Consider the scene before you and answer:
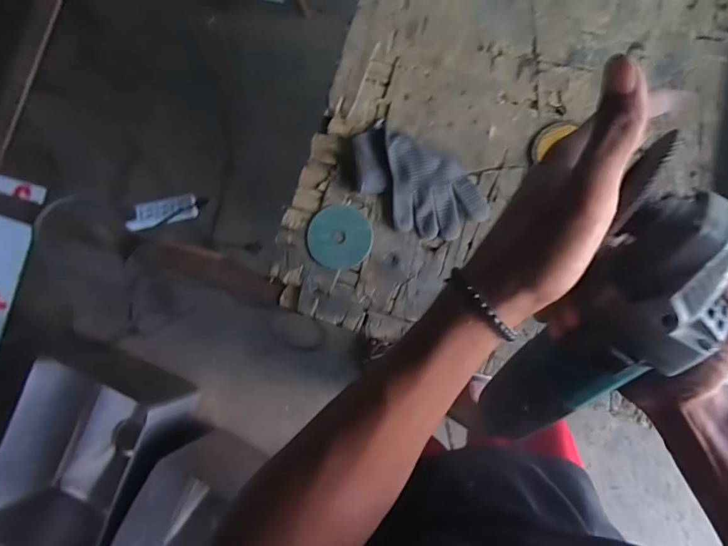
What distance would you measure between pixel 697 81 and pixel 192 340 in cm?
142.4

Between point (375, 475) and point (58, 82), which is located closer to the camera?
point (375, 475)

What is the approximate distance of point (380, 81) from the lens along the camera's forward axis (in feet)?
1.973

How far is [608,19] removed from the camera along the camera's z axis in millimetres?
557

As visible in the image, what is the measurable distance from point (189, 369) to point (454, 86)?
1240 mm

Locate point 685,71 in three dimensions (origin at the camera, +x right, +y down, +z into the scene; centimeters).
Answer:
(42.8, -26.7, 53.3)

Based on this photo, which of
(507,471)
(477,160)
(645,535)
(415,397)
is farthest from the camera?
(645,535)

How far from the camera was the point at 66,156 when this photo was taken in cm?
150.9

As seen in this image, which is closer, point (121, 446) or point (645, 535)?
point (645, 535)

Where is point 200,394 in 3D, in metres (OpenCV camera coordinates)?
(-0.539, 0.406, 1.451)

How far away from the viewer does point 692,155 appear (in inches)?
20.43

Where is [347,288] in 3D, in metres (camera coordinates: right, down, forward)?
(-0.021, 0.022, 0.586)

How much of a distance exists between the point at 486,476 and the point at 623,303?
31.6 cm

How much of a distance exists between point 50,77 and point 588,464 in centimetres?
208.6

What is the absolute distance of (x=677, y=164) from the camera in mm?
522

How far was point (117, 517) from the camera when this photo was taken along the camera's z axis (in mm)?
1204

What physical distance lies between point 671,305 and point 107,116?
181.7cm

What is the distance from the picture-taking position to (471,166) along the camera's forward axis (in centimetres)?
56.3

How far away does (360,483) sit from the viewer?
24.3cm

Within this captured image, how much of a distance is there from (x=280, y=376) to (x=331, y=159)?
1145 mm

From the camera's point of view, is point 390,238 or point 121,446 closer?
point 390,238

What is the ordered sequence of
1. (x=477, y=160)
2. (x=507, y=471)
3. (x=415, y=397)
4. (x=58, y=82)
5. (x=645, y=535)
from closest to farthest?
1. (x=415, y=397)
2. (x=507, y=471)
3. (x=477, y=160)
4. (x=645, y=535)
5. (x=58, y=82)

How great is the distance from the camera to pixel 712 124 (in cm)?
51.9
